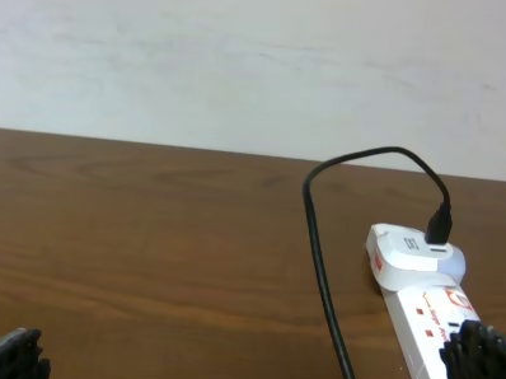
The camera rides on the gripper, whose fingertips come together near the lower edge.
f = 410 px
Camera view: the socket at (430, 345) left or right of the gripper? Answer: Right for the socket at (430, 345).
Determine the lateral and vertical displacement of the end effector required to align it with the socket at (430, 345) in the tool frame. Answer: It's 13.7 centimetres right and 13.2 centimetres down in the gripper's frame.
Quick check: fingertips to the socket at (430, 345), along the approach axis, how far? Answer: The socket at (430, 345) is 15.5 centimetres ahead.
